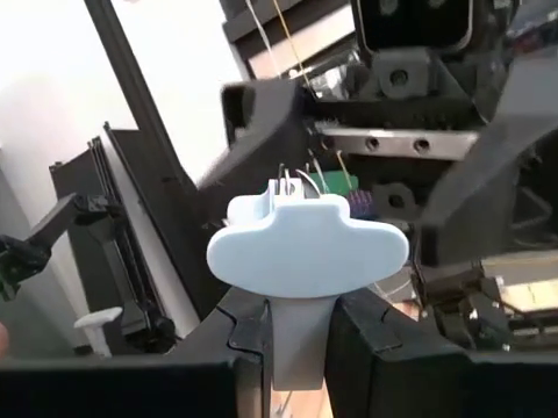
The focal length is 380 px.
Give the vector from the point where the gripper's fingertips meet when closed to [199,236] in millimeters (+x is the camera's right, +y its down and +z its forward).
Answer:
(-142, 28, 531)

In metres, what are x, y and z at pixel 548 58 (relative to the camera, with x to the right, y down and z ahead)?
(0.081, -0.046, 0.117)

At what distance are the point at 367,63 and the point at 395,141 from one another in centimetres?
4.1

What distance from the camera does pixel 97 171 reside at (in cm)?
273.2

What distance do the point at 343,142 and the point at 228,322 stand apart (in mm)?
118

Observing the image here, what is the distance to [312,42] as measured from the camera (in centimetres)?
334.4

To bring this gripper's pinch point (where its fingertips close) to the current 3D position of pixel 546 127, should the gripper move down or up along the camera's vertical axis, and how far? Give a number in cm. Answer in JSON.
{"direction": "up", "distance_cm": 4.1}

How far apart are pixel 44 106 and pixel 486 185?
130.97 inches

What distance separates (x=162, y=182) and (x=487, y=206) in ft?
1.950

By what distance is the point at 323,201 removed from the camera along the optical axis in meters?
0.075

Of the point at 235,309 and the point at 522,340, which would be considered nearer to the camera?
the point at 235,309

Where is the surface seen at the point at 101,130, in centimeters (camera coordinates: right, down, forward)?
(-132.3, -58.6, 275.7)

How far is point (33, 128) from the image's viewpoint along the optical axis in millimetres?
2824

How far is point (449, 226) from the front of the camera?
8.8cm

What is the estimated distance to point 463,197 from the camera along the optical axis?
9.0 centimetres

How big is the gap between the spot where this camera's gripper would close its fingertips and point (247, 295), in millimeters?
31

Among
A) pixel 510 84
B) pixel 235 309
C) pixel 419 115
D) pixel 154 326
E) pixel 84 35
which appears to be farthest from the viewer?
pixel 84 35

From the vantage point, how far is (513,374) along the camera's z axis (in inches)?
1.48

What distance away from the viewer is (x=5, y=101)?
2808 millimetres

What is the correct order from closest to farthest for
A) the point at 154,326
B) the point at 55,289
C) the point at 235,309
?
the point at 235,309 → the point at 154,326 → the point at 55,289

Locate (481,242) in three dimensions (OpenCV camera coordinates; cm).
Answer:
(5.4, 0.9, 10.2)

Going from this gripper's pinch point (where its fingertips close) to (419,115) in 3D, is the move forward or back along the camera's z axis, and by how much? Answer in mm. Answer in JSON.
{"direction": "forward", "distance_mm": 48}

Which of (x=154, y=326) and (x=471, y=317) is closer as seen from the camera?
(x=471, y=317)

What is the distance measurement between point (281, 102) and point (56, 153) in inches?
126.57

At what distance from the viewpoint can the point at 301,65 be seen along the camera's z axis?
11.218ft

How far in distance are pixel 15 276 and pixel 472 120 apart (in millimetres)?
558

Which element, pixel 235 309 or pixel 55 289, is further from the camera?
pixel 55 289
